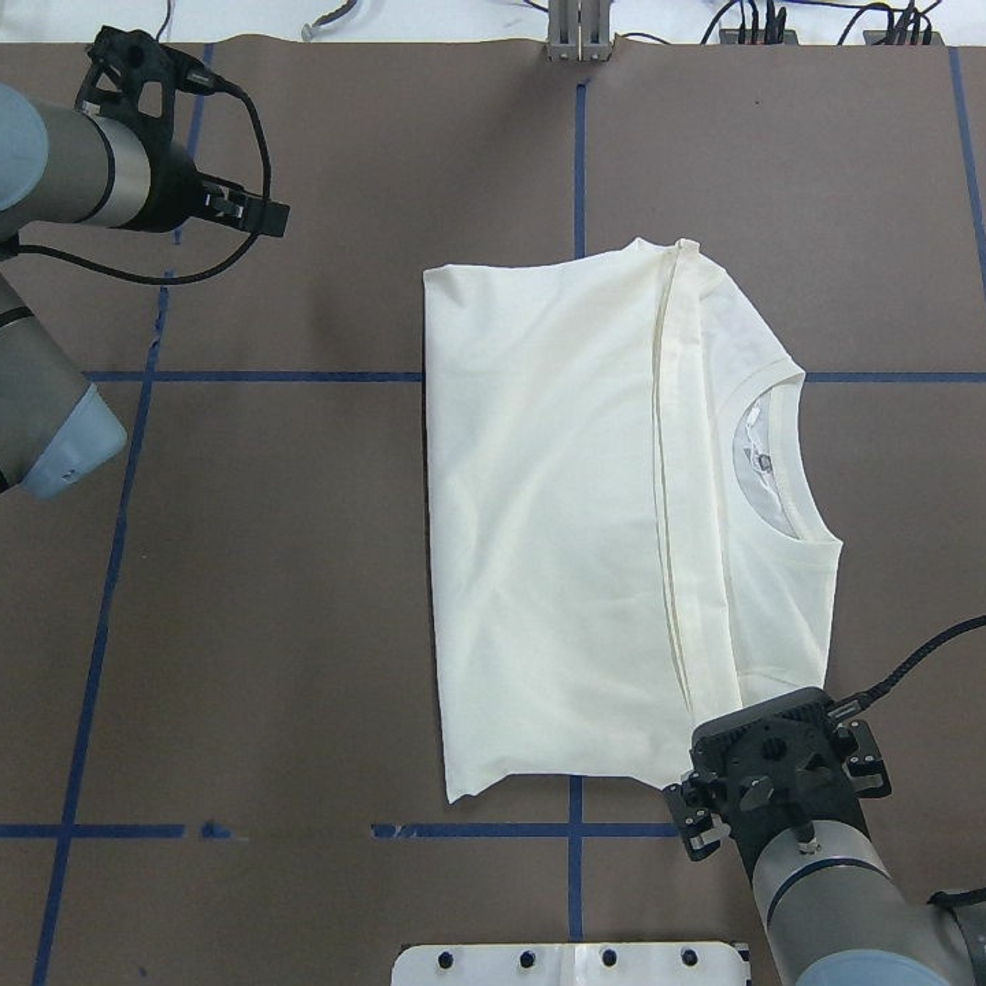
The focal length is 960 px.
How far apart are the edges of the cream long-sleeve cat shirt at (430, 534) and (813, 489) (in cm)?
34.0
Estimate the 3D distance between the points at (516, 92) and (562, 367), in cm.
34.3
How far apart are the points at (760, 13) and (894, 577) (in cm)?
70.3
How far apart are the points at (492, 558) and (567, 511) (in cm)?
7.9
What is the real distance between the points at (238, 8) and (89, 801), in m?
0.955
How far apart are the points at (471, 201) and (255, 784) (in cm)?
58.5
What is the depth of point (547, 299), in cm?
89.9
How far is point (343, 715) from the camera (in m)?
0.789
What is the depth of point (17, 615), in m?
0.817
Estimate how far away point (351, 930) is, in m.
0.730
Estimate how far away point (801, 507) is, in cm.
85.3
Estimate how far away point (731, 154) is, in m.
0.990
